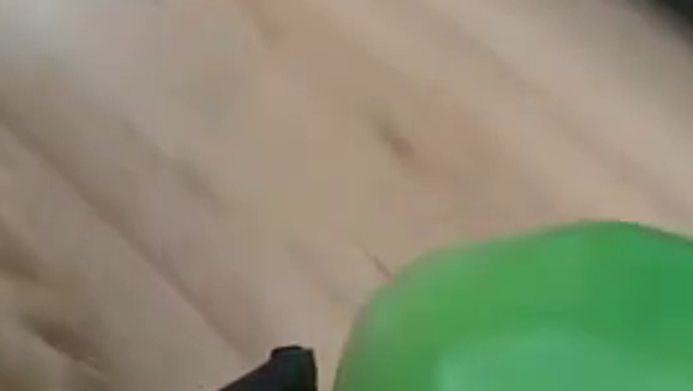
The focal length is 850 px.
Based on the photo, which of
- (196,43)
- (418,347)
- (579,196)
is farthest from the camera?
(196,43)

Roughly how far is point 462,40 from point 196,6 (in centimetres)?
8.2

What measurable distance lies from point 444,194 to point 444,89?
0.094 feet

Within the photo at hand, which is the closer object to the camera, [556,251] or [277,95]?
[556,251]

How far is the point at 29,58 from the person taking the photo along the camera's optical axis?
0.918 feet

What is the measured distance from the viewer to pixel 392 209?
8.61 inches

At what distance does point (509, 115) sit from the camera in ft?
0.70

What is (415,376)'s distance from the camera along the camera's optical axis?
0.247ft

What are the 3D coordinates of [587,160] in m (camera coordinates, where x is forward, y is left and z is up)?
(0.204, -0.060, 0.009)

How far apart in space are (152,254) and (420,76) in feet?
0.28

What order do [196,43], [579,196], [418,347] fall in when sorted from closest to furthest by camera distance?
[418,347]
[579,196]
[196,43]

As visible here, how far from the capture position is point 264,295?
22.7 cm

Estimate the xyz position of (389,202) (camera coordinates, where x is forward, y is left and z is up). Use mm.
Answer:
(220, -12, -2)

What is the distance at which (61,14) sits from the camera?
281 mm

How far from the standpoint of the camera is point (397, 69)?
23.0 centimetres

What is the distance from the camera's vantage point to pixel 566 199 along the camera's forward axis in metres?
0.20

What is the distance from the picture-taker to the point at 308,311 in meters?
0.22

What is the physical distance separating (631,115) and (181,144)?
12.4 centimetres

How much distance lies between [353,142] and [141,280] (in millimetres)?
68

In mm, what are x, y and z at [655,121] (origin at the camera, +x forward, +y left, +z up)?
(202, -77, 19)

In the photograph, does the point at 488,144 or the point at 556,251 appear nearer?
the point at 556,251

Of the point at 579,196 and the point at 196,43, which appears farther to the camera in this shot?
the point at 196,43

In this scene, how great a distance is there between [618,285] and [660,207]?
12.9 cm
